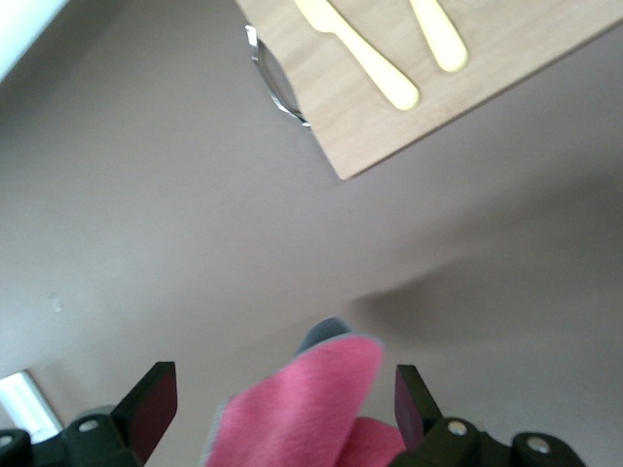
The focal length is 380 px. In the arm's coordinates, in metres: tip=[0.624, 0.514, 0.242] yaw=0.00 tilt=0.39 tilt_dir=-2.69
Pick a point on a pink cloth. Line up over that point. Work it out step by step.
Pink cloth: pixel (295, 418)
Going straight down, the gripper lands at: (382, 230)
Offset right in the image ≈ -0.008 m
Offset up in the image ≈ -0.048 m
Image right, in the arm's axes = (cos(yaw), sin(yaw)) = (cos(0.00), sin(0.00)) = (1.000, 0.000)
Image up, in the arm's axes = (-sin(yaw), cos(yaw)) = (0.000, 1.000)
Move = offset right * image right + offset up * image up = -0.008 * (1.000, 0.000) + (-0.048) * (0.000, 1.000) = (-0.008, -0.048) m
New position = tip + move = (0.624, 0.514) + (-0.008, -0.048) = (0.616, 0.466) m
Length of the move = sqrt((-0.008)^2 + (-0.048)^2) = 0.049 m
Already lined up (within 0.02 m)? 0.049 >= 0.02, so no
